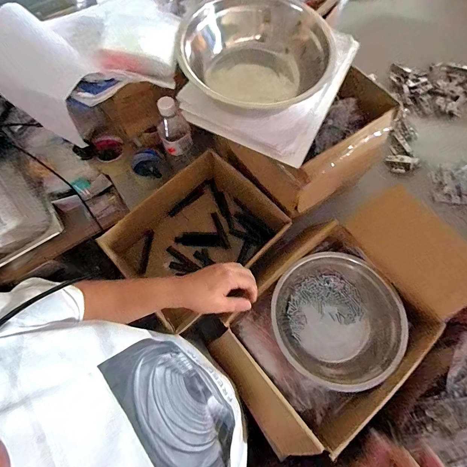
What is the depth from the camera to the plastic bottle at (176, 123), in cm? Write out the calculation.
Edge pixels: (161, 97), (183, 154)
Actual span across the view ~ 13.1 cm
Span in the image = sqrt((183 - 161)**2 + (154 - 97)**2) = 61 px
Focal length ~ 280 px
Distance = focal length * actual span / span in the image = 280 * 13.1 / 61 = 60.1 cm
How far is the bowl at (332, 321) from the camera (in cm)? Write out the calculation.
Edge pixels: (340, 252), (340, 391)
Actual span across the view ~ 27.9 cm
Span in the image = 391 - 252 = 139 px
Distance = focal length * actual span / span in the image = 280 * 27.9 / 139 = 56.2 cm
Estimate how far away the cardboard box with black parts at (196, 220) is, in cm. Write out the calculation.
Edge pixels: (159, 319), (275, 203)
Actual span across the view ~ 36.8 cm
Span in the image = sqrt((275 - 159)**2 + (319 - 203)**2) = 164 px
Distance = focal length * actual span / span in the image = 280 * 36.8 / 164 = 62.8 cm
